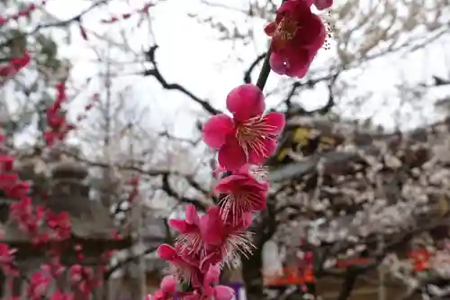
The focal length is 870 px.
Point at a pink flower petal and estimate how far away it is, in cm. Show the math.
Location: (246, 102)
Edges: (227, 107), (263, 97)
Span in the image = √((263 - 227)² + (107 - 97)²) = 37 px
Physical span ≈ 1.1 cm
Distance = focal length · physical span / span in the image = 870 · 1.1 / 37 = 25.9 cm
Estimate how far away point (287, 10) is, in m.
0.258
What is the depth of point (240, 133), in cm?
26.0
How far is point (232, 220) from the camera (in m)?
0.263
